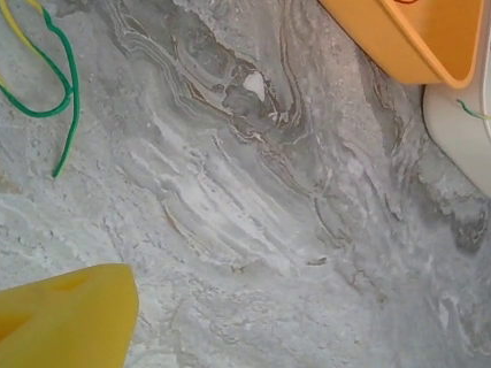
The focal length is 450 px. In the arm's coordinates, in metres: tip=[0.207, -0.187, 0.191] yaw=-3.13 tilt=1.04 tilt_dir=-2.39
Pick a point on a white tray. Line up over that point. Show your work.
White tray: at (485, 147)
Going straight down, the gripper lands at: (14, 239)
Error right in the picture ≈ 0.410 m
Error up in the picture ≈ 0.071 m
Picture right, in the arm's axes = (cos(yaw), sin(yaw)) = (cos(-3.13), sin(-3.13)) = (-1.000, -0.012)
Picture up, in the arm's axes = (-sin(yaw), cos(yaw)) = (0.012, -1.000)
Move = error right * picture right + error up * picture up = 0.410 * (-1.000, -0.012) + 0.071 * (0.012, -1.000) = (-0.409, -0.076) m
Goal = tip + move = (0.207, -0.187) + (-0.409, -0.076) = (-0.202, -0.263) m
Length of the move = sqrt((-0.409)^2 + (-0.076)^2) = 0.416 m
Lined up before the move (within 0.02 m)? 0.416 >= 0.02, so no
